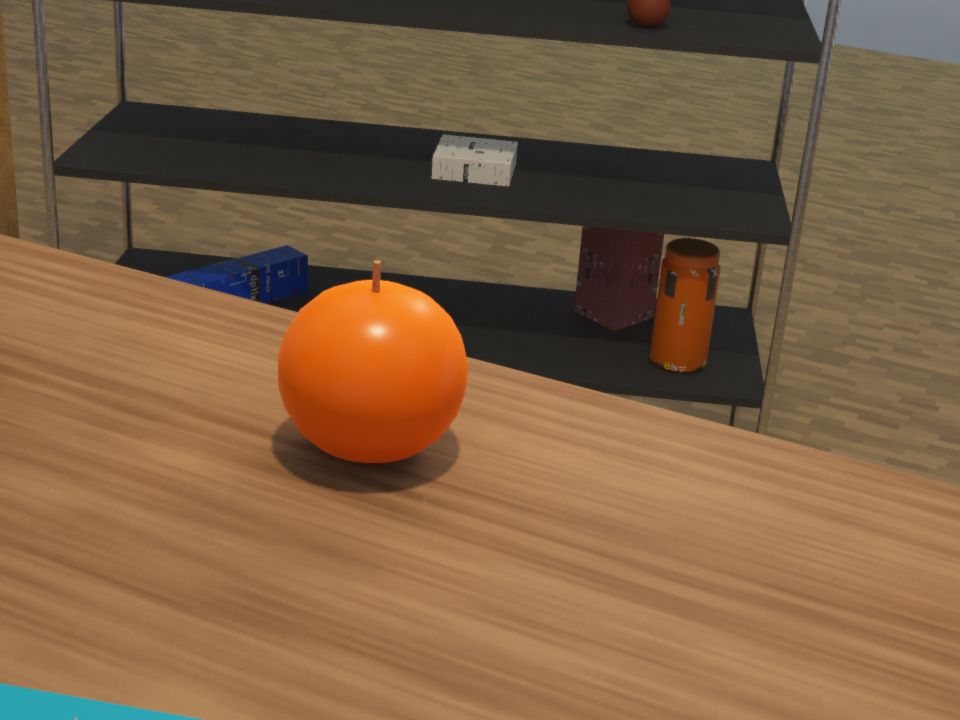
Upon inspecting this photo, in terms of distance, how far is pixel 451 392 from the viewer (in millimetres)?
468

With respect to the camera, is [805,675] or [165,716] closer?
[165,716]

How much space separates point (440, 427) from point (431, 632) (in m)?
0.084

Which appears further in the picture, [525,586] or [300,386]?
[300,386]

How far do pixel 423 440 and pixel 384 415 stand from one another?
2.0 cm

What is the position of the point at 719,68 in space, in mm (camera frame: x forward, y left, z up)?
(4378, -709, 863)

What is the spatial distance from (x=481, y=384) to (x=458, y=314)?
121.0 cm

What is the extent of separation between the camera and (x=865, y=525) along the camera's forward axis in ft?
1.547

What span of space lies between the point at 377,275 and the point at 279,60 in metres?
3.803

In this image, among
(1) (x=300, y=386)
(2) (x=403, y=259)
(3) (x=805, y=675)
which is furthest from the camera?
(2) (x=403, y=259)

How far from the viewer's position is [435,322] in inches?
18.40

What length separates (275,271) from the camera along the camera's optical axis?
5.687ft

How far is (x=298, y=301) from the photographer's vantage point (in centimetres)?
175.4

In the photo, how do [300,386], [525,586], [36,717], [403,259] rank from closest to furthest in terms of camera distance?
[36,717] → [525,586] → [300,386] → [403,259]

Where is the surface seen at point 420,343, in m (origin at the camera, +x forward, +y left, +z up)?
(0.459, 0.018, 0.005)

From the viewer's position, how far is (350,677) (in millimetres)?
387

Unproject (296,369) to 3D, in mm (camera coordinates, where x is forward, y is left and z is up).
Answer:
(462, 57, -3)

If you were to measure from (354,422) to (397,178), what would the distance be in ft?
3.814

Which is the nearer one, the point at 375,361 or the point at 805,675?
the point at 805,675

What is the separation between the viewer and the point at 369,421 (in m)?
0.456

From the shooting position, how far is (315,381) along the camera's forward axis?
17.99 inches

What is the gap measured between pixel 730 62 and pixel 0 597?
424.8 cm

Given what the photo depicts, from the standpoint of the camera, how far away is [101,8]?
178.84 inches
